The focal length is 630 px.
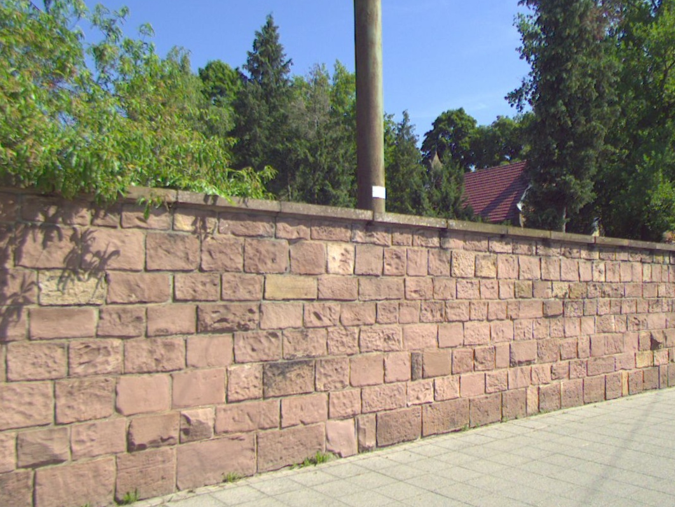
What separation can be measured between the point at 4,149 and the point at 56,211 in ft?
1.49

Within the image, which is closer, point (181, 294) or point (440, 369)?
point (181, 294)

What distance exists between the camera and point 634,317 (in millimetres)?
7941

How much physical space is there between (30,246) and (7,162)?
1.59 feet

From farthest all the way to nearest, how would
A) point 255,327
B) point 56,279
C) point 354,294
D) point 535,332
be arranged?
1. point 535,332
2. point 354,294
3. point 255,327
4. point 56,279

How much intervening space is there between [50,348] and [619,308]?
6.58 metres

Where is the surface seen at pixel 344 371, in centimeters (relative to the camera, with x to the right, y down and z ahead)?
(6, 91, 507)

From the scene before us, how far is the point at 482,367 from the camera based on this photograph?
20.1 feet

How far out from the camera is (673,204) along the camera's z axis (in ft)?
80.4

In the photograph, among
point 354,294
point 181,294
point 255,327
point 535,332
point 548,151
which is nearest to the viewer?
point 181,294

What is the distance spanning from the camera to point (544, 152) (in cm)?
1791

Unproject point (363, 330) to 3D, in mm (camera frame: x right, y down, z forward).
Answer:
(221, 618, 5232)

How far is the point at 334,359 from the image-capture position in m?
5.02

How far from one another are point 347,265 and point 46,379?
2.34 meters

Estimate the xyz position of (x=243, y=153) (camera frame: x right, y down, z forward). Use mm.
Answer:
(-4204, -4330, 29360)

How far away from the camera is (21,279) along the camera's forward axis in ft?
12.2

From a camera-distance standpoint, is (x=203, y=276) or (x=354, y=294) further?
(x=354, y=294)

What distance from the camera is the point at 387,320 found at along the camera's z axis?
5.38 meters

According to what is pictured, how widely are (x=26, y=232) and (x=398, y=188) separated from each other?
119ft

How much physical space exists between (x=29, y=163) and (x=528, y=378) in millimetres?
5062

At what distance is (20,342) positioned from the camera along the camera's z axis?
12.2 feet

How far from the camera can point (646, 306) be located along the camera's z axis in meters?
8.15

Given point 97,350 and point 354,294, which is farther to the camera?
point 354,294
